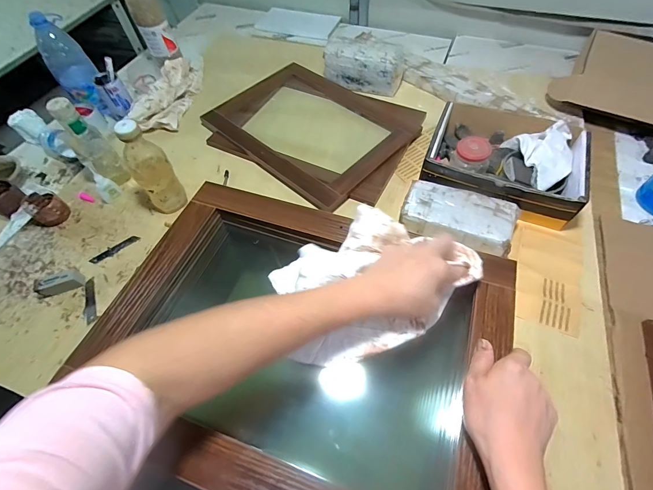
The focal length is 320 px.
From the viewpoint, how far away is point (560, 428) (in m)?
0.463

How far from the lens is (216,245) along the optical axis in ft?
1.668

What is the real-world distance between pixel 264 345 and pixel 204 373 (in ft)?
0.171

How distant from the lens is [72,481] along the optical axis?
17.3 cm

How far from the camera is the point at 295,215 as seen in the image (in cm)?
63.8

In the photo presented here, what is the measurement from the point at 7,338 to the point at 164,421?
54.5cm

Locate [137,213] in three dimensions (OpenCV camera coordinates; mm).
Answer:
(-430, -70, 738)

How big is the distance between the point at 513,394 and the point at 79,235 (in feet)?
2.728

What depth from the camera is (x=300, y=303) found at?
0.302 m

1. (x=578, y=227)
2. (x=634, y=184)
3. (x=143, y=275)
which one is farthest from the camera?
(x=634, y=184)

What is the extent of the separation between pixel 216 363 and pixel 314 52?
1060 millimetres

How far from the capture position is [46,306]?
2.020 feet

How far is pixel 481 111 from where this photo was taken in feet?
2.505

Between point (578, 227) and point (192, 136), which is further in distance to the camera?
point (192, 136)

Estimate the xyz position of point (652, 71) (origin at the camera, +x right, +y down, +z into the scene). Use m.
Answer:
(0.930, -0.495, 0.908)

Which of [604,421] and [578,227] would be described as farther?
[578,227]

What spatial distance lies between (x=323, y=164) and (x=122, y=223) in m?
0.476

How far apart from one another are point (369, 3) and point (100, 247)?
1142 mm

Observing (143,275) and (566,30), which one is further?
(566,30)

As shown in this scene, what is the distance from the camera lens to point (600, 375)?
0.502 meters

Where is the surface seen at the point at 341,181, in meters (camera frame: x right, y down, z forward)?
(0.034, -0.143, 0.732)

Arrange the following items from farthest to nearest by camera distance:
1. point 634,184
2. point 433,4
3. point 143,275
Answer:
point 433,4 > point 634,184 > point 143,275

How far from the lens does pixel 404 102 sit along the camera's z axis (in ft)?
3.042
